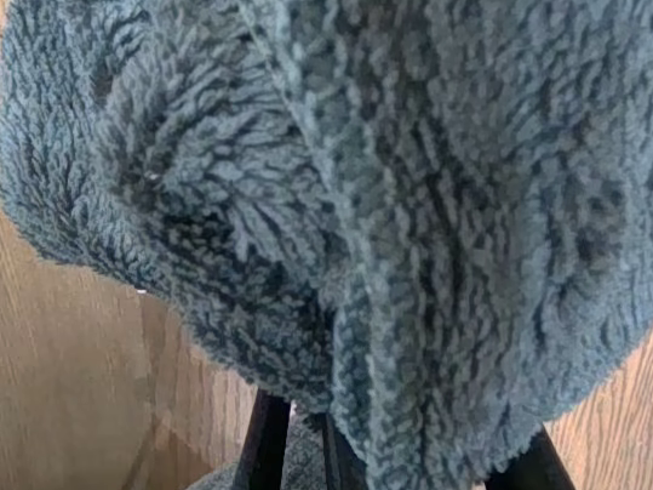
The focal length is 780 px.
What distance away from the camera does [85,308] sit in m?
0.472

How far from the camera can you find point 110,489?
518 mm

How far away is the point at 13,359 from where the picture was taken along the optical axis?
0.486 m

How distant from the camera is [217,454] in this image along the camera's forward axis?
1.666 ft

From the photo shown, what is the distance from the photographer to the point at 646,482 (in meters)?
0.521

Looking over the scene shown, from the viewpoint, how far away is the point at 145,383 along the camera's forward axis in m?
0.490

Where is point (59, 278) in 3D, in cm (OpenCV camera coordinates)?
(-16.1, 2.1, 46.7)

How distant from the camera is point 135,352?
48.3 centimetres

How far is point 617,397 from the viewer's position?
0.494m

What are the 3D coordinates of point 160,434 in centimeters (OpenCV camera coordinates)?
(-10.9, 12.5, 50.3)

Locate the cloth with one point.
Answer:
(408, 129)
